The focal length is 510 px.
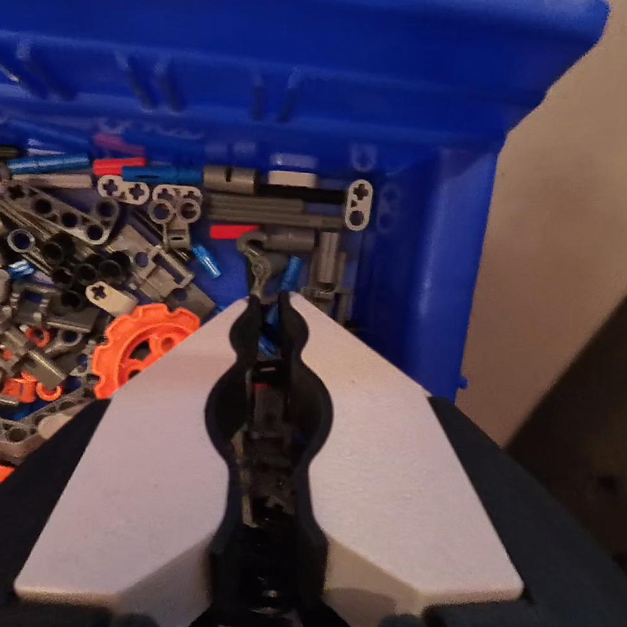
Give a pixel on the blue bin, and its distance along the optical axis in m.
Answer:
(124, 20), 0.081 m

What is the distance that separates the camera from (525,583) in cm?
6.4

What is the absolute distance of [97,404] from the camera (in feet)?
0.29

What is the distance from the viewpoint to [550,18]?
7.6 cm

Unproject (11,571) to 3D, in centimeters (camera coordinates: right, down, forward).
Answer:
(-3.9, 3.3, 6.0)

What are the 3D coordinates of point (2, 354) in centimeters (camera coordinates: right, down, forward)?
(-10.0, 1.4, 15.5)

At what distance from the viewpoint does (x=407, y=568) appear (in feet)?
0.21

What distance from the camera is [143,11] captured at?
7.8 centimetres

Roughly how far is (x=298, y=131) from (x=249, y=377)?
8.3 centimetres

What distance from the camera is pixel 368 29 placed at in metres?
0.08

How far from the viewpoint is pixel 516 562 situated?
6.7 centimetres

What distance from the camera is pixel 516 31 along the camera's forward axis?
3.11 inches

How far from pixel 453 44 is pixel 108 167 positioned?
11.0 centimetres
